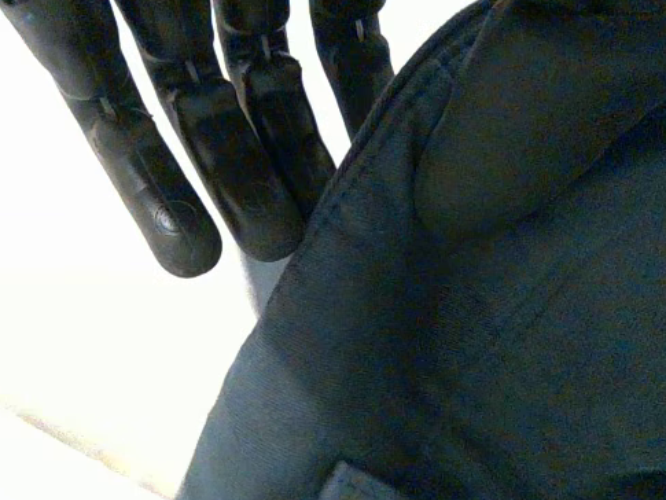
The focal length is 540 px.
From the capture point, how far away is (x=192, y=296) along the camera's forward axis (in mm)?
478

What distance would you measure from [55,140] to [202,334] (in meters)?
0.20

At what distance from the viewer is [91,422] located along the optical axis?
0.46m

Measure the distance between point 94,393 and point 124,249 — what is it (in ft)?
0.42

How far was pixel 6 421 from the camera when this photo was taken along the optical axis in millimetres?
426

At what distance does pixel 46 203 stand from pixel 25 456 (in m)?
0.20

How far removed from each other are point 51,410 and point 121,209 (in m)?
0.18

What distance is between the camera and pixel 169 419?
1.566ft

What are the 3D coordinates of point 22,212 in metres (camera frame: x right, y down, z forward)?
(-0.259, -0.031, 0.446)

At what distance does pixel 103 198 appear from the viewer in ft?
1.51

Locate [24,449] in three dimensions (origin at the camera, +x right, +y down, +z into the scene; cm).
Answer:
(-24.2, 15.7, 41.2)

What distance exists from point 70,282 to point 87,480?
0.16 m

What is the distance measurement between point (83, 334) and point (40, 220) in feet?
0.34

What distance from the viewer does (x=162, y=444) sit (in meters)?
0.48

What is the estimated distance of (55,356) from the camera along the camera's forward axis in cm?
45.5

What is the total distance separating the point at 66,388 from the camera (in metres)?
0.46

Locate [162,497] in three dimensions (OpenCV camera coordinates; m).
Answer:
(-0.151, 0.220, 0.467)

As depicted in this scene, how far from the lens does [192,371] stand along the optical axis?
1.577 feet
